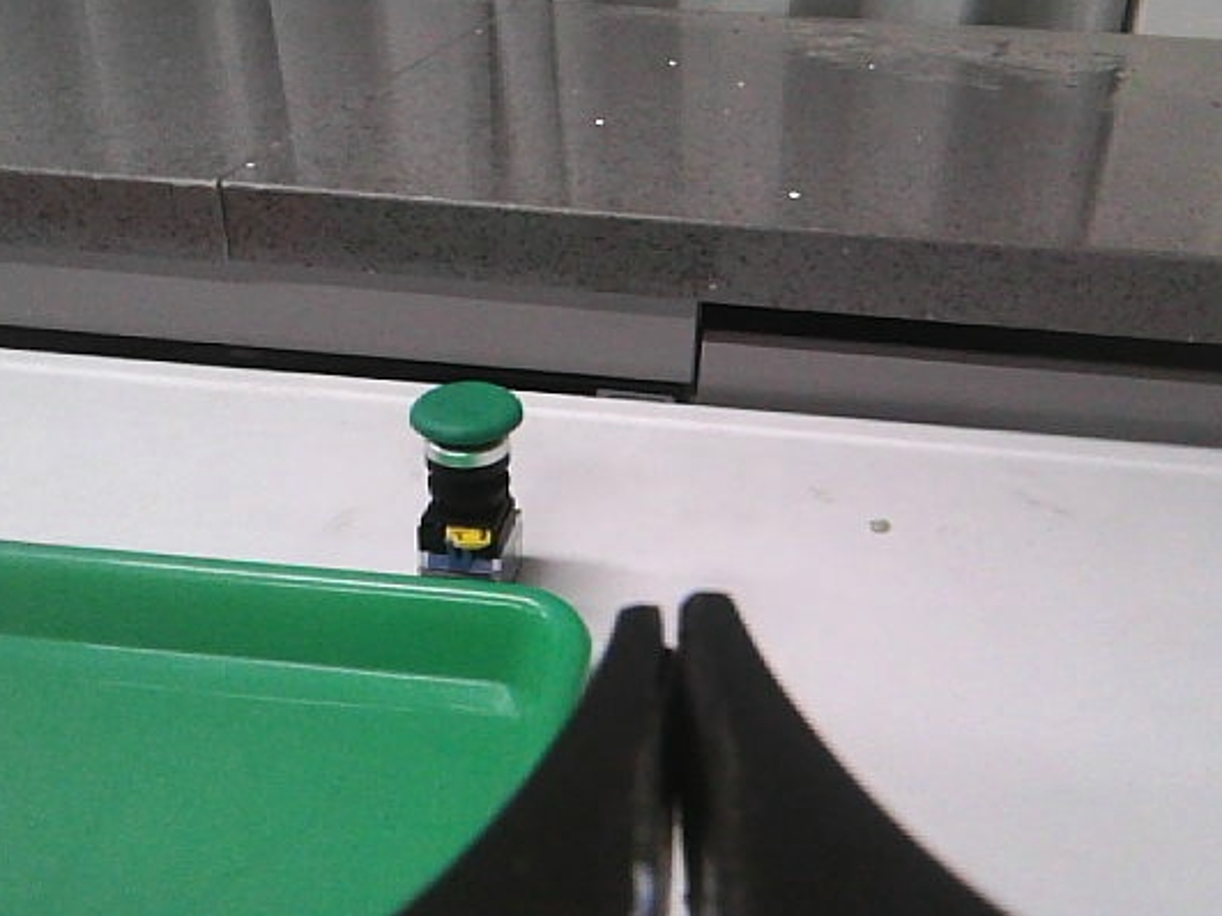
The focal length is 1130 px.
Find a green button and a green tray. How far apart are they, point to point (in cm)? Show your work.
Green button: at (470, 413), depth ≈ 38.2 cm
Green tray: at (199, 753), depth ≈ 34.0 cm
Gap in the image plane ≈ 12.4 cm
Depth gap = 38.2 - 34.0 = 4.2 cm
Straight-line distance = sqrt(gap in the image plane^2 + depth gap^2) = sqrt(12.4^2 + 4.2^2) = 13.1 cm
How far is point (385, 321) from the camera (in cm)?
56.2
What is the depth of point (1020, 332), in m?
0.532
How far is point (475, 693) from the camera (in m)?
0.369
